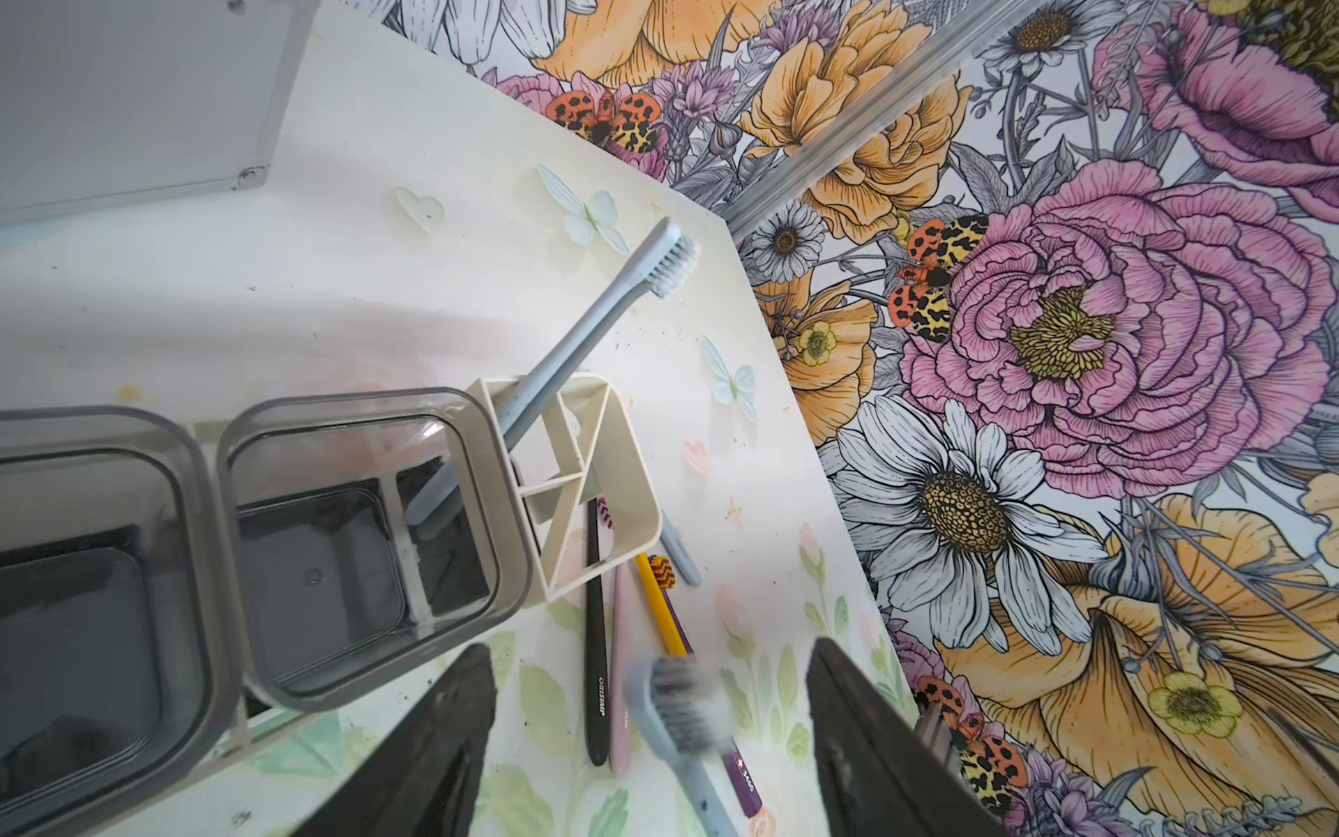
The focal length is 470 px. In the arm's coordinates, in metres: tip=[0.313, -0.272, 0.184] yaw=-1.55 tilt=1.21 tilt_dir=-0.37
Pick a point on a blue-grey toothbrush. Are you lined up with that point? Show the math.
Blue-grey toothbrush: pixel (589, 335)
Spot straight below the gripper: (363, 705)
Offset right in the picture ~ 0.003 m
Offset up in the picture ~ 0.110 m
Picture right, in the arm's axes = (cos(yaw), sin(yaw)) = (cos(-1.55), sin(-1.55)) = (0.021, -1.000)
Picture up, in the arm's axes = (-sin(yaw), cos(yaw)) = (1.000, 0.021)
Move = offset right * picture right + offset up * picture up = 0.003 * (0.021, -1.000) + 0.110 * (1.000, 0.021) = (0.110, -0.001) m
Goal = tip + move = (0.313, -0.272) + (0.110, -0.001) = (0.423, -0.273) m
Length of the move = sqrt(0.110**2 + (-0.001)**2) = 0.110 m
Lined up (within 0.02 m)? 0.110 >= 0.02, so no
